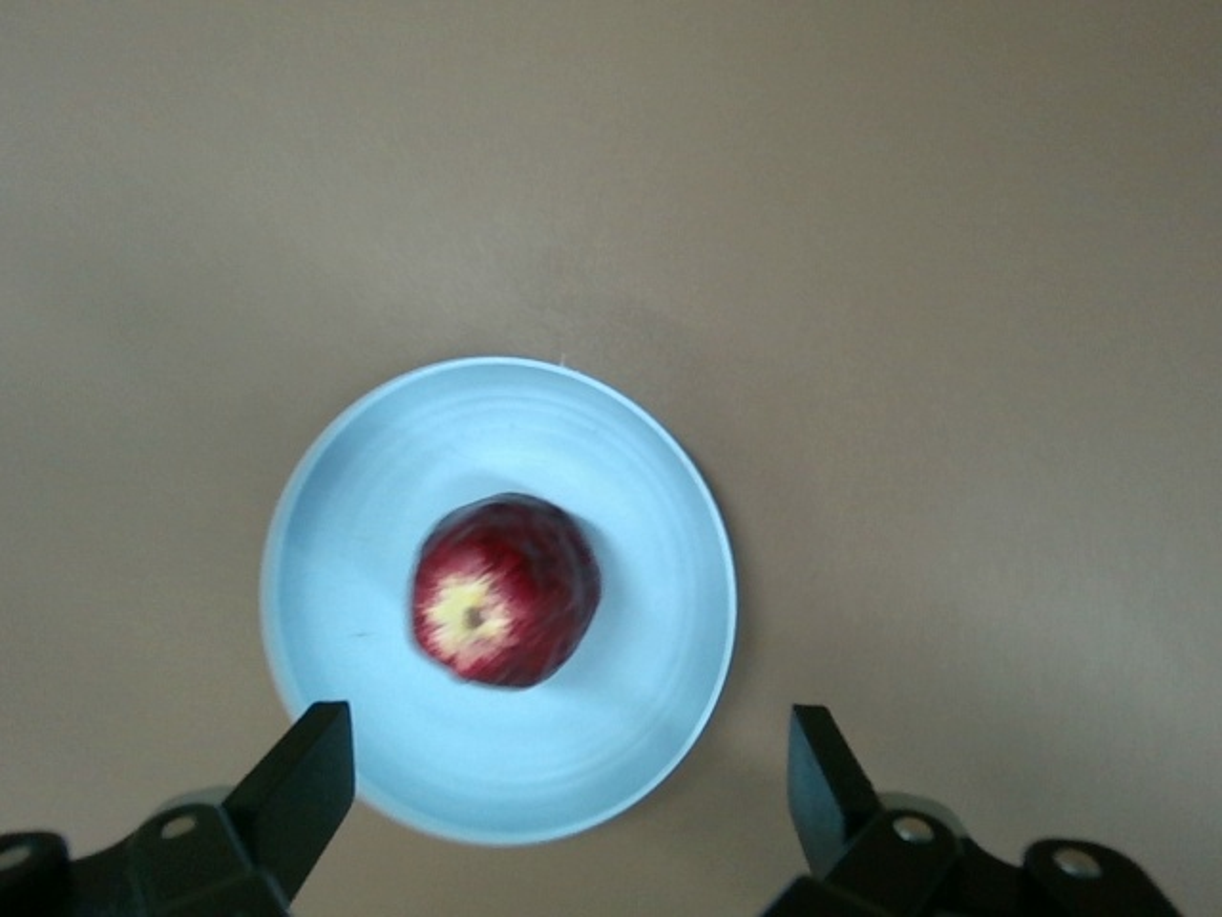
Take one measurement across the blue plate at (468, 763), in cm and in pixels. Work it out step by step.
Physical span ≈ 20.1 cm
Edges: (342, 413), (659, 783)
Span in the image = sqrt((659 - 342)^2 + (783 - 413)^2) = 487 px
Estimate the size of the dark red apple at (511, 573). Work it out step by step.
Physical span ≈ 6.9 cm
Edges: (459, 677), (547, 503)
Span in the image = sqrt((547 - 459)^2 + (677 - 503)^2) = 195 px
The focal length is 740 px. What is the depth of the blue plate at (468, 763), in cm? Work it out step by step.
Depth = focal length * physical span / span in the image = 740 * 20.1 / 487 = 30.5 cm
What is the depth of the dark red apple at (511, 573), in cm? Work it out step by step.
Depth = focal length * physical span / span in the image = 740 * 6.9 / 195 = 26.2 cm
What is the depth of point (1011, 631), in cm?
30.4
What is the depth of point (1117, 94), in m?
0.299
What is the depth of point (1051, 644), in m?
0.302
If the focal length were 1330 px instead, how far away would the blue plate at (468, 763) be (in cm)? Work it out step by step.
Depth = focal length * physical span / span in the image = 1330 * 20.1 / 487 = 54.9 cm
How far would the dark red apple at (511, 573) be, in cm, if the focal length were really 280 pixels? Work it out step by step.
Depth = focal length * physical span / span in the image = 280 * 6.9 / 195 = 9.9 cm
